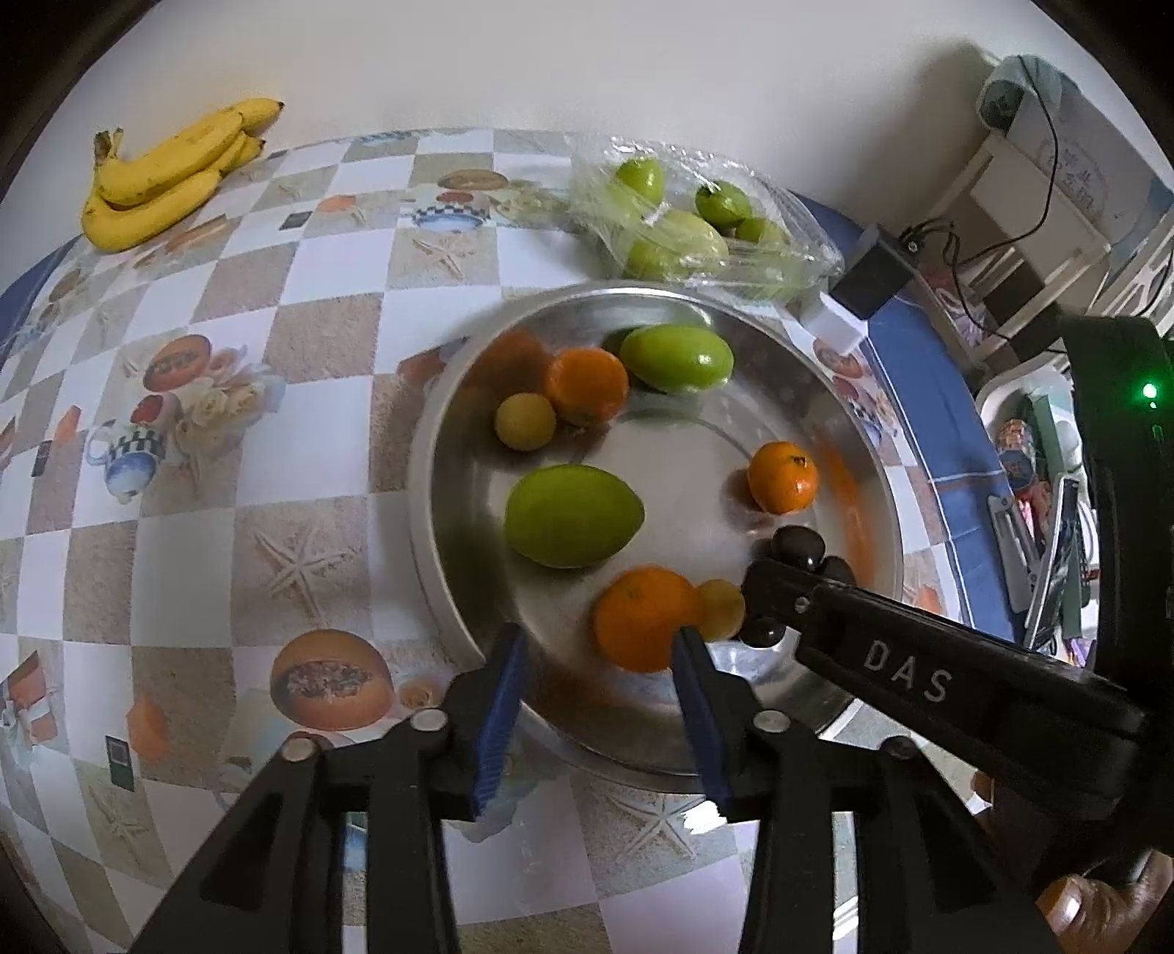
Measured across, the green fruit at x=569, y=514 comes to two inches.
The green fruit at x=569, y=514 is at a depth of six inches.
